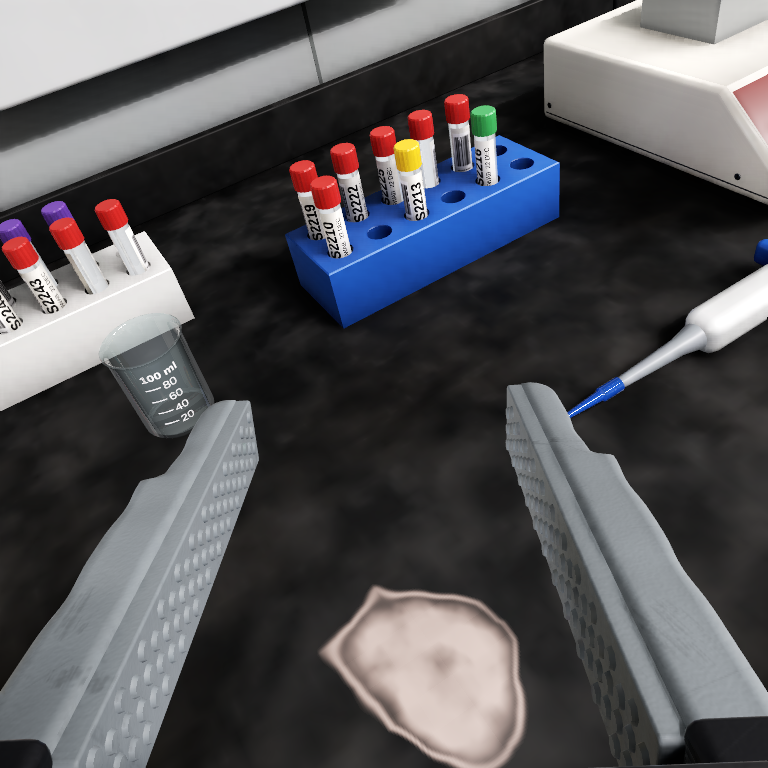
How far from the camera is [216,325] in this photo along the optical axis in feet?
1.791

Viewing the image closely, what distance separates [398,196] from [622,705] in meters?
0.488

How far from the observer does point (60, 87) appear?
559mm

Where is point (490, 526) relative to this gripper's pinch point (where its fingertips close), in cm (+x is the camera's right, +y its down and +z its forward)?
(5.9, 6.8, 20.2)

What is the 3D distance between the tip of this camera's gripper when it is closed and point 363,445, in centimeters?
26.2

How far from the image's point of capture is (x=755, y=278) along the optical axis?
434mm

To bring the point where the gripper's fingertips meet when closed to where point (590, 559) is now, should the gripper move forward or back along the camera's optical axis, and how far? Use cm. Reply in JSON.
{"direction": "back", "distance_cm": 6.8}

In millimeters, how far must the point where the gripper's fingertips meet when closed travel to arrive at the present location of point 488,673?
199

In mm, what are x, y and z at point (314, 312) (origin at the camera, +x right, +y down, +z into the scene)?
(-55, -57, 536)

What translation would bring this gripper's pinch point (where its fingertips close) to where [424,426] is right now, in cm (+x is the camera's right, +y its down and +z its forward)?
(2.7, 1.7, 26.2)

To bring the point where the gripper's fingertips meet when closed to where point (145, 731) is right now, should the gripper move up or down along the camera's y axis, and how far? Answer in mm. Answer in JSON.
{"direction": "down", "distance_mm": 37}

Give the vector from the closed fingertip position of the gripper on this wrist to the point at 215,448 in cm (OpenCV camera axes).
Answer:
(-3.4, 0.4, -2.6)

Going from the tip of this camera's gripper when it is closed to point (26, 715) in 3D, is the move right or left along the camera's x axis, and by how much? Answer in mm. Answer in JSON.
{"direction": "left", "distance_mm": 41}

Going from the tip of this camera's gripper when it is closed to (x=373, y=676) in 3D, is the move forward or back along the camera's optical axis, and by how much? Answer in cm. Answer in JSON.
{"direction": "forward", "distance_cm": 15.4}

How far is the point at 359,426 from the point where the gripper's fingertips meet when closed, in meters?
0.273

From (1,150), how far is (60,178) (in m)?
0.053

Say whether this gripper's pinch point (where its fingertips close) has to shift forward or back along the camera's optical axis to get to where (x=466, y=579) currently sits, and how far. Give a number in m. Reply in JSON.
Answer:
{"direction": "forward", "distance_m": 0.182}

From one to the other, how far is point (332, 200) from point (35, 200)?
1.114 ft

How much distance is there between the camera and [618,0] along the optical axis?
0.776 meters

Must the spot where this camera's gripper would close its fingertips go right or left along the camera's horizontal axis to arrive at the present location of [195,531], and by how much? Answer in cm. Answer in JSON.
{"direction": "left", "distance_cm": 3.2}
